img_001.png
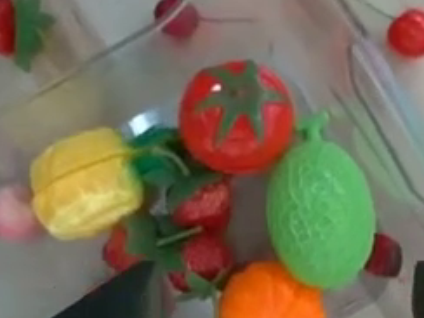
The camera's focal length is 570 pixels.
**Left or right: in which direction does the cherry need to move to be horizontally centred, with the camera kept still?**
Left

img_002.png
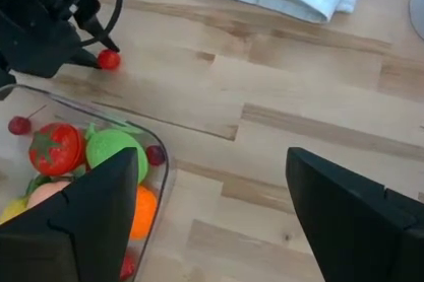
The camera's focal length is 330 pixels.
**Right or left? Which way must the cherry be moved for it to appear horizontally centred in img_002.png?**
Right

